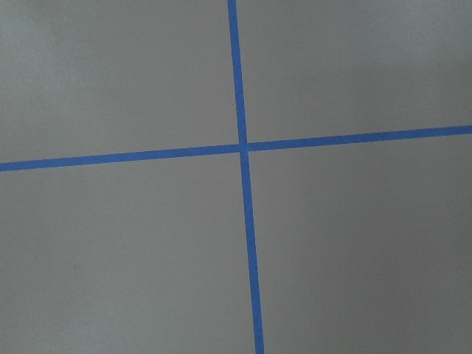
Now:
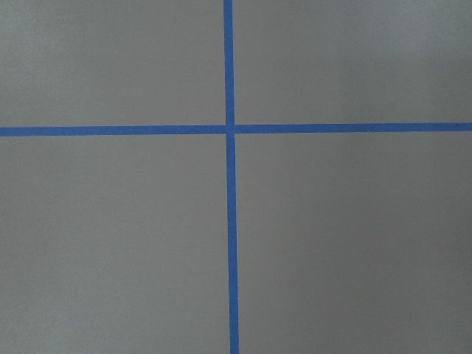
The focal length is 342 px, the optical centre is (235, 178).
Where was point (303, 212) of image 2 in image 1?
[320, 224]
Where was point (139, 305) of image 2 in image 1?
[167, 322]
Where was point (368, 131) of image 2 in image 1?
[380, 140]
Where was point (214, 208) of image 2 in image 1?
[232, 225]
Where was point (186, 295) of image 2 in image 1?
[210, 310]
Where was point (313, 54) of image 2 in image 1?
[319, 69]
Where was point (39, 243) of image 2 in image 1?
[70, 267]
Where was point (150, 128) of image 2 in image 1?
[167, 152]
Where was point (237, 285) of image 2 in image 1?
[260, 298]
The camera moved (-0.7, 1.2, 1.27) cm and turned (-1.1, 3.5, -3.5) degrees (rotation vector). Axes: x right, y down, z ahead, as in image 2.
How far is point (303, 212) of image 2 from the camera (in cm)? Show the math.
Same point in image 1: (320, 224)
Lens distortion: small
Without the rotation = (320, 224) rotated by (1.1, -3.5, 3.5) degrees = (295, 221)
Disparity in y = 221 - 212 = 9 px, too small to triangulate
Depth ~ 39.1 cm
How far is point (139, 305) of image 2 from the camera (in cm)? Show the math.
Same point in image 1: (167, 322)
Lens distortion: small
Without the rotation = (167, 322) rotated by (1.1, -3.5, 3.5) degrees = (137, 311)
Disparity in y = 311 - 305 = 6 px, too small to triangulate
Depth ~ 38.1 cm
